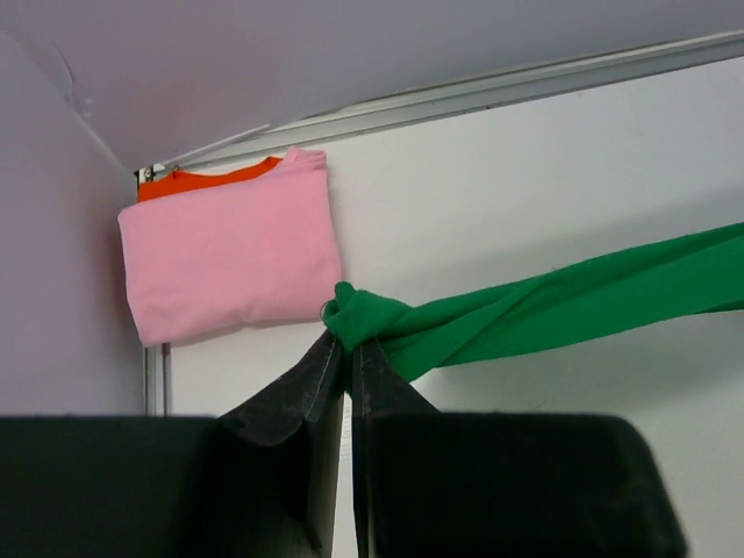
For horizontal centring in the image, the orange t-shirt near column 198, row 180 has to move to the right.
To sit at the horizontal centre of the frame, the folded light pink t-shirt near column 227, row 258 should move right.
